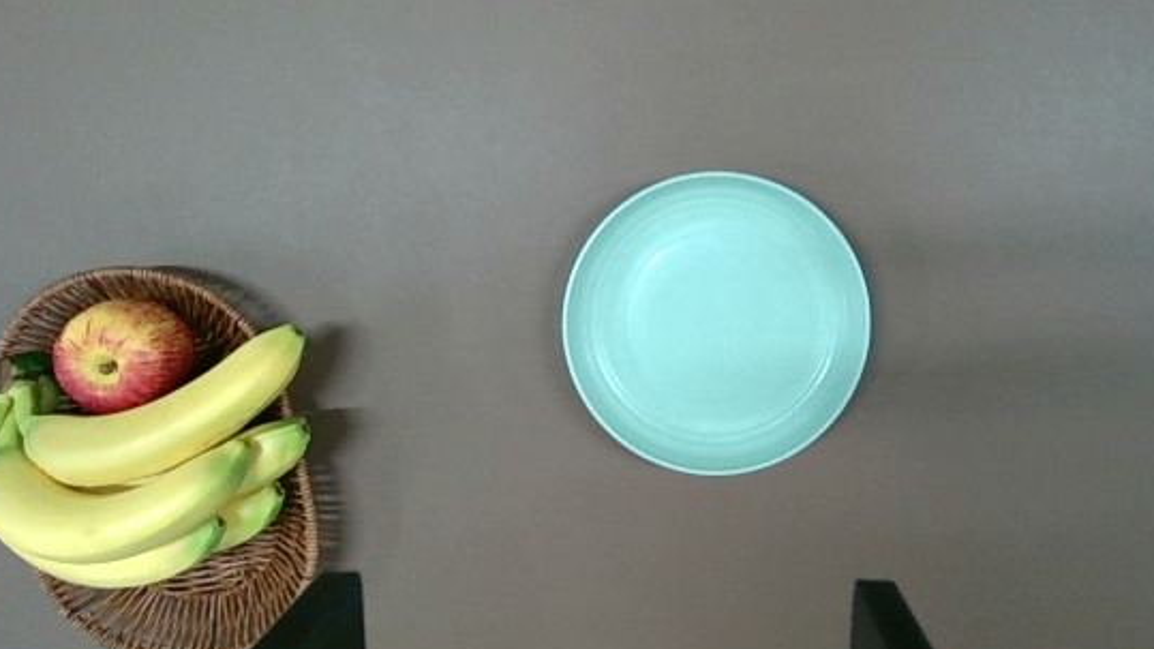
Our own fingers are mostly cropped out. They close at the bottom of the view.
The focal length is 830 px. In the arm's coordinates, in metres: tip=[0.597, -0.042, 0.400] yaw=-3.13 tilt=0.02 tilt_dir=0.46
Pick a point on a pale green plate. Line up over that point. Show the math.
Pale green plate: pixel (714, 294)
Spot straight below the gripper: (659, 348)
Gap right in the picture ≈ 0.037 m
Gap up in the picture ≈ 0.036 m
Picture right, in the arm's axes = (cos(yaw), sin(yaw)) = (cos(-3.13), sin(-3.13)) = (-1.000, -0.012)
Picture up, in the arm's axes = (-sin(yaw), cos(yaw)) = (0.012, -1.000)
Move = gap right · picture right + gap up · picture up = 0.037 · (-1.000, -0.012) + 0.036 · (0.012, -1.000) = (-0.037, -0.036) m
Goal = tip + move = (0.597, -0.042) + (-0.037, -0.036) = (0.560, -0.078) m
Distance to move = √((-0.037)² + (-0.036)²) = 0.052 m
Lined up before moving (within 0.02 m)? 0.052 ≥ 0.02, so no
